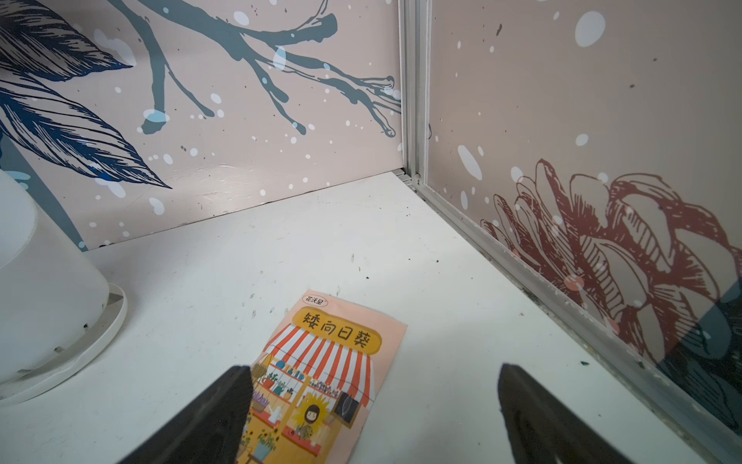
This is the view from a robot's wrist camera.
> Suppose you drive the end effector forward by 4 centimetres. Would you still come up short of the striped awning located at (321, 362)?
yes
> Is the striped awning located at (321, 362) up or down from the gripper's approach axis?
down
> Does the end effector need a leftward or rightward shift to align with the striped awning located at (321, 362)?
left
